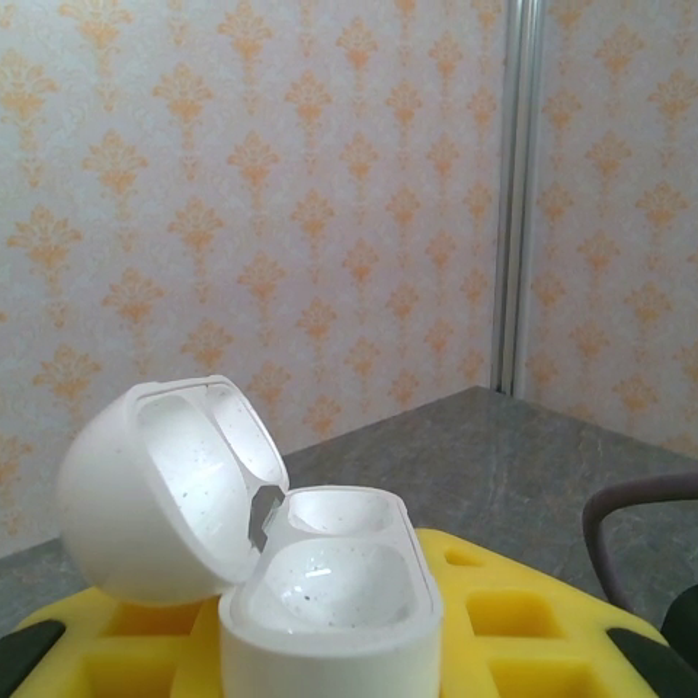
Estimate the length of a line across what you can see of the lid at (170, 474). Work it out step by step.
Physical size ≈ 2.4 cm
Opposite edges: (160, 385), (186, 601)
Size in pixels = √((186 - 160)² + (601 - 385)²) = 218 px
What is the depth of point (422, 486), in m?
0.624
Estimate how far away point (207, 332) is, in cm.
60.9
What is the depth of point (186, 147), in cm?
55.3
